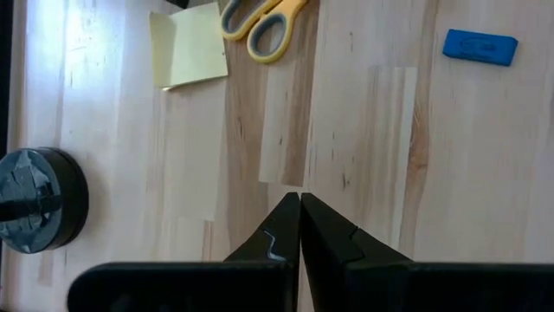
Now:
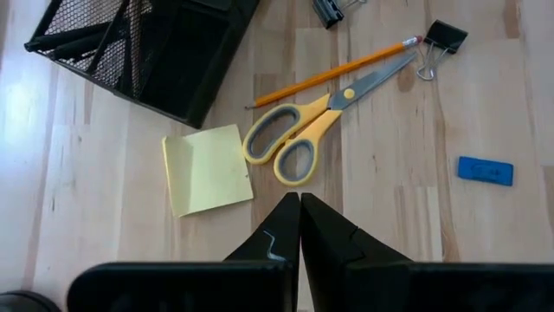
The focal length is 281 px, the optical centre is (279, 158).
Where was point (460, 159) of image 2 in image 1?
[449, 32]
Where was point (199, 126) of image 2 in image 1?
[185, 6]
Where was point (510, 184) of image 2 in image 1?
[508, 63]
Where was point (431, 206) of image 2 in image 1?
[406, 87]
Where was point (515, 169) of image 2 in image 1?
[520, 45]
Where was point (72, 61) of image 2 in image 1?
out of view
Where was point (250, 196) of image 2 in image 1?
[225, 73]
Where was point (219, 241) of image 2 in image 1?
[196, 114]
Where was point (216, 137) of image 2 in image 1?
[198, 15]
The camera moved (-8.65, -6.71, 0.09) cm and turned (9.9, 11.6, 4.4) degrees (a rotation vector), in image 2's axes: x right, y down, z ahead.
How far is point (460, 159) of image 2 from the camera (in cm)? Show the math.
Match in image 1: (449, 32)
Lens distortion: small
Corrected for the turn = (449, 32) rotated by (-9.9, -11.6, -4.4) degrees = (365, 86)
Shift in x = 365 - 460 = -95 px
Pixels from centre = 365 - 279 = 86 px
Depth = (focal length * move right - pixels from centre * move ahead) / shift = (281 * (-8.65) - 86 * 0.09) / (-95) = (-2430.65 - 7.74) / (-95) = -2438.39 / (-95) = 25.7 cm
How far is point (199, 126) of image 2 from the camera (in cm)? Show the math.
Match in image 1: (185, 6)
Lens distortion: small
Corrected for the turn = (185, 6) rotated by (-9.9, -11.6, -4.4) degrees = (116, 63)
Shift in x = 116 - 199 = -83 px
Pixels from centre = 116 - 279 = -163 px
Depth = (focal length * move right - pixels from centre * move ahead) / shift = (281 * (-8.65) - (-163) * 0.09) / (-83) = (-2430.65 - (-14.67)) / (-83) = -2415.98 / (-83) = 29.1 cm
